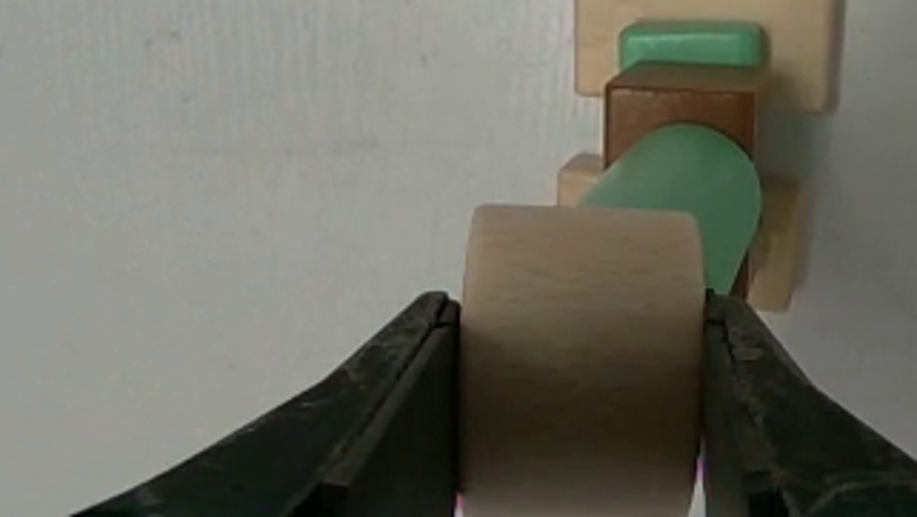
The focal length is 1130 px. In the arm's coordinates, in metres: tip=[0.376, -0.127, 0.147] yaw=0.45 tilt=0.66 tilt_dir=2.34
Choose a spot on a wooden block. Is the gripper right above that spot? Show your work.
Wooden block: pixel (581, 452)
Going straight down, the gripper lands at: (583, 322)
Error right in the picture ≈ 0.004 m
Error up in the picture ≈ -0.011 m
Picture right, in the arm's axes = (cos(yaw), sin(yaw)) = (cos(0.45), sin(0.45)) = (0.900, 0.435)
Picture up, in the arm's axes = (-sin(yaw), cos(yaw)) = (-0.435, 0.900)
Move = error right × picture right + error up × picture up = 0.004 × (0.900, 0.435) + (-0.011) × (-0.435, 0.900) = (0.008, -0.008) m
Goal = tip + move = (0.376, -0.127) + (0.008, -0.008) = (0.384, -0.135) m
Distance to move = √(0.008² + (-0.008)²) = 0.011 m
Lined up (within 0.02 m)? 0.011 < 0.02, so yes
